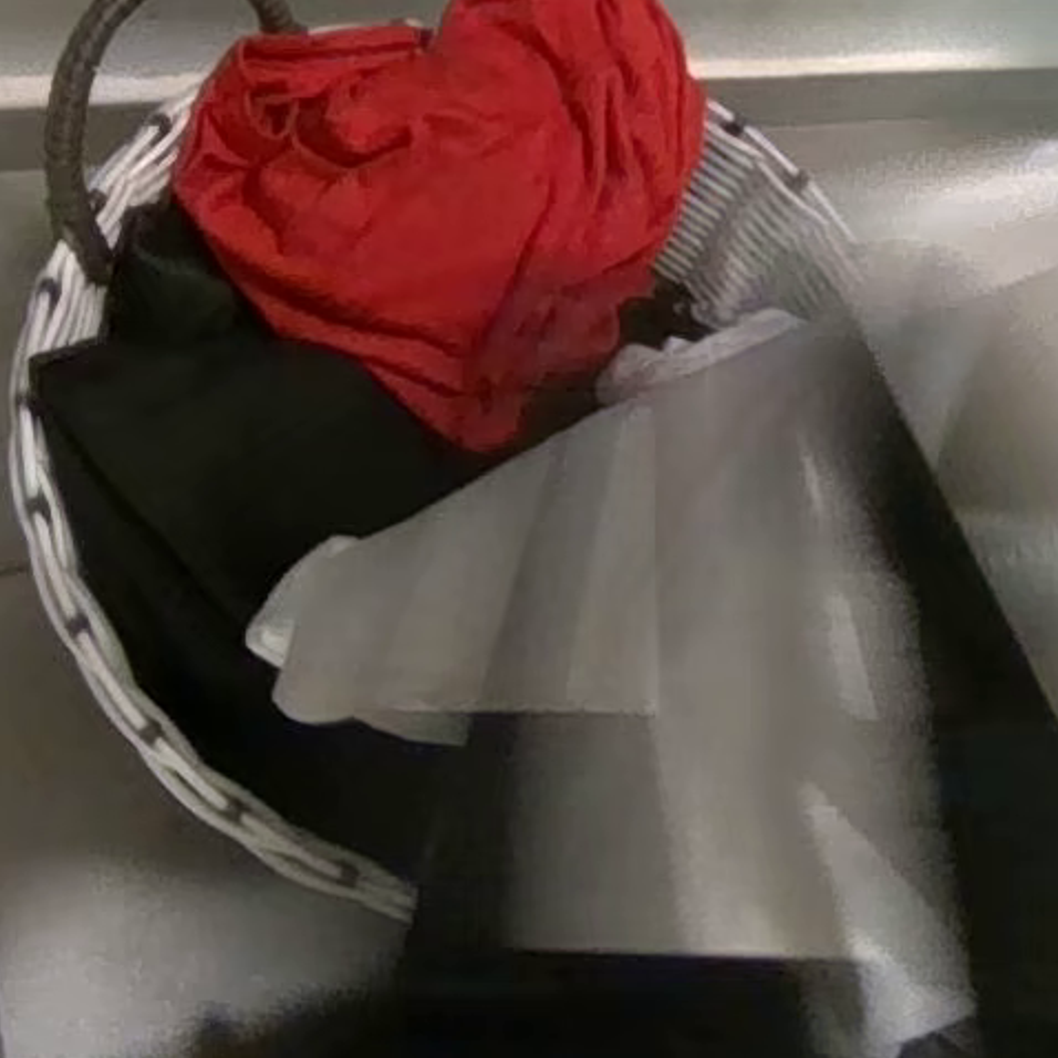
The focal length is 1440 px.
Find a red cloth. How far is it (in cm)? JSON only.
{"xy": [432, 180], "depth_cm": 52.0}
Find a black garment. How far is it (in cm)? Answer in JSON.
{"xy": [235, 445], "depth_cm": 49.6}
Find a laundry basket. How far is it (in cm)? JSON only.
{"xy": [755, 253], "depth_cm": 65.1}
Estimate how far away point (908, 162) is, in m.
1.135
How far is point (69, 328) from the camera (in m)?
0.496
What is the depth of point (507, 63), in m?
0.540
